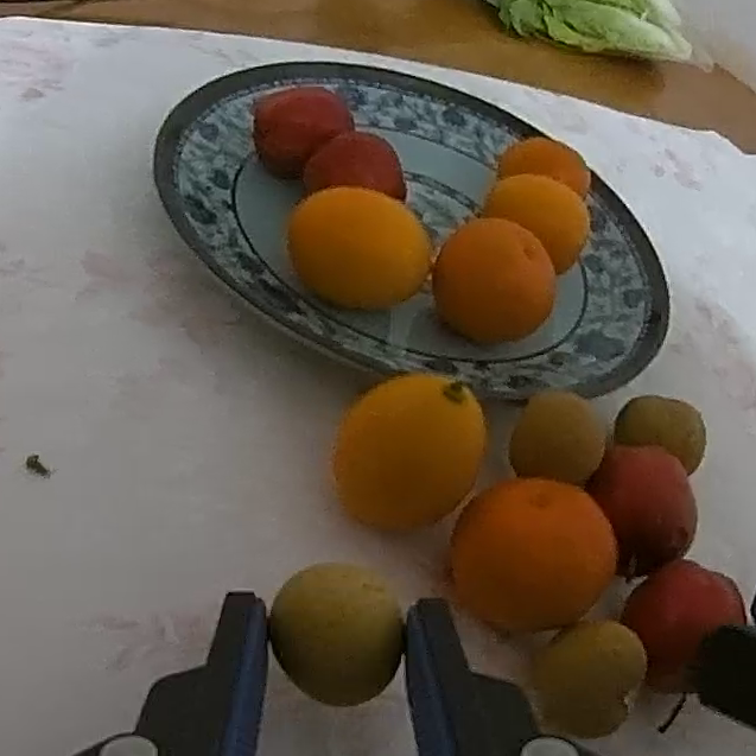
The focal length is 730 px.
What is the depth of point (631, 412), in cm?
18.8
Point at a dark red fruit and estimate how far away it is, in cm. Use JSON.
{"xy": [296, 120], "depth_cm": 21.1}
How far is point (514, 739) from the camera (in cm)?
8.2
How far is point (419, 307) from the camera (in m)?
0.205
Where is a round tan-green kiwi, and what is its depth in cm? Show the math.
Position in the image: (335, 623)
Edge pixels: (335, 563), (335, 705)
Span in the image = 705 − 563 = 142 px
Real span ≈ 2.4 cm
Depth = focal length × real span / span in the image = 730 × 2.4 / 142 = 12.3 cm
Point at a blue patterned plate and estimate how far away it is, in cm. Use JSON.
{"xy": [605, 329], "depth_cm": 21.8}
